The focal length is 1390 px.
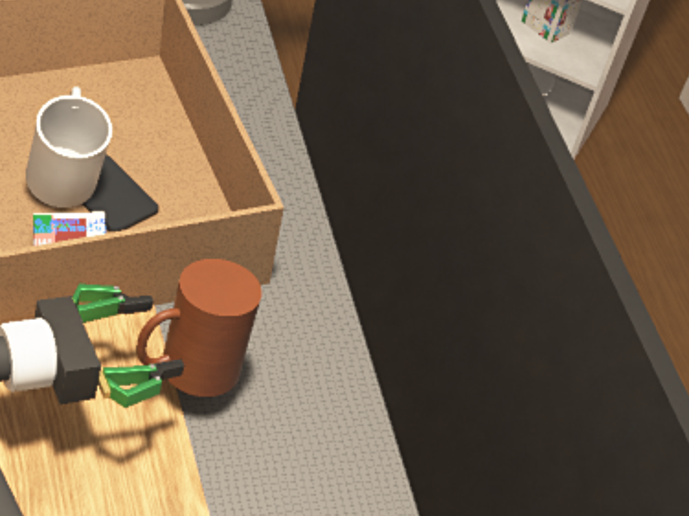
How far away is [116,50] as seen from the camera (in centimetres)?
170.8

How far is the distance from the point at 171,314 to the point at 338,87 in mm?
910

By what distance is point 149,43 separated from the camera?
1.721m

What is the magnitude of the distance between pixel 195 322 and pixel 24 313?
21.5 cm

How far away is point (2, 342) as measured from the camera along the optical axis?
1.234m

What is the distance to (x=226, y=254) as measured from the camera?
4.764ft

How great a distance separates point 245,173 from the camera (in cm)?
150.7

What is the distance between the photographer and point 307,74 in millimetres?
2310

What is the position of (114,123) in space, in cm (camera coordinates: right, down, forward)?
(-27.5, -16.1, 164.5)

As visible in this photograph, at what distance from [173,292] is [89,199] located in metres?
0.167

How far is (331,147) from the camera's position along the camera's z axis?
2197 mm

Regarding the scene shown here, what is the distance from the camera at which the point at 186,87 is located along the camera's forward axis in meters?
1.657

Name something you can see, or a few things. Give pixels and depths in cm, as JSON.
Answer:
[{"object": "mug", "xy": [206, 325], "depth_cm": 128.8}]

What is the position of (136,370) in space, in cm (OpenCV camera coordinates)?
(-19.0, 10.3, 126.4)
